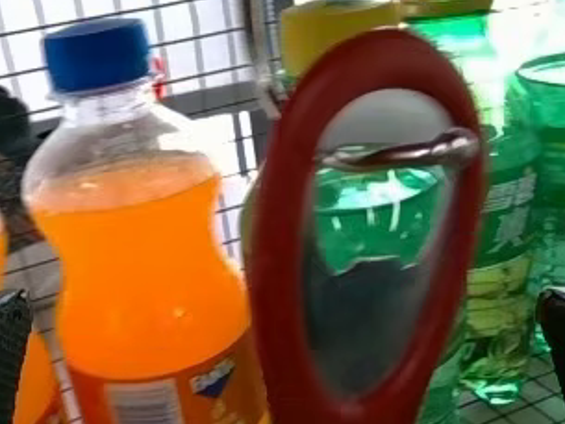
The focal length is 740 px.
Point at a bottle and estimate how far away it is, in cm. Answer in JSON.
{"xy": [204, 410], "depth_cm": 22.7}
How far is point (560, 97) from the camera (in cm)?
26.5
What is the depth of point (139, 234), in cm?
20.6
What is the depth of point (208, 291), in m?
0.22
